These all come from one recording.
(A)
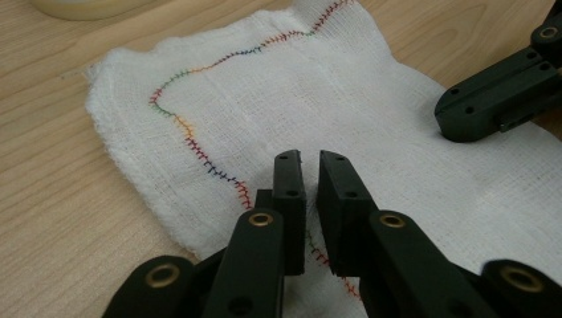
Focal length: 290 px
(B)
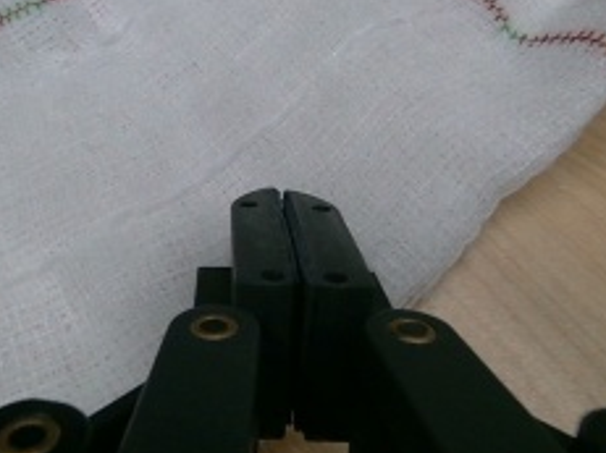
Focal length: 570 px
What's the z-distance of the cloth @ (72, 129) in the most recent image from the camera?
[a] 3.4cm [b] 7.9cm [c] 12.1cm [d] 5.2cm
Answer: [c] 12.1cm
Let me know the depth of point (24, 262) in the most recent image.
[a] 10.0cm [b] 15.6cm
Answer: [a] 10.0cm
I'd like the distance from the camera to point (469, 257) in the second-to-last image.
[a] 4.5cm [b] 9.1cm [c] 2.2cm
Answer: [b] 9.1cm
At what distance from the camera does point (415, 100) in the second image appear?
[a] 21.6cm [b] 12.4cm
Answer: [b] 12.4cm
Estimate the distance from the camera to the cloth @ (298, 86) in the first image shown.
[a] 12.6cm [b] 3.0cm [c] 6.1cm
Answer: [a] 12.6cm
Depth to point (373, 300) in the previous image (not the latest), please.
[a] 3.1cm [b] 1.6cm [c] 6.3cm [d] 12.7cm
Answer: [c] 6.3cm
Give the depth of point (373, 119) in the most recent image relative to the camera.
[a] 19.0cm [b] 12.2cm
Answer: [b] 12.2cm
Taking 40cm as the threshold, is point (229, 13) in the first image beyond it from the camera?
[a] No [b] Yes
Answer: [a] No
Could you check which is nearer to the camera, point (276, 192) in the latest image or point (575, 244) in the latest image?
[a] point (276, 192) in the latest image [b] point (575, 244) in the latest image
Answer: [a] point (276, 192) in the latest image
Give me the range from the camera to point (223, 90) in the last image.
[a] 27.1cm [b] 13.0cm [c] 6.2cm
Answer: [b] 13.0cm
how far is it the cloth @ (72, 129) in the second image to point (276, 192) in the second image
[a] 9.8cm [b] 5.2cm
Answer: [b] 5.2cm
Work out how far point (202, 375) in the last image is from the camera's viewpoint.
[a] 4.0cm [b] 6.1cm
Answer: [b] 6.1cm
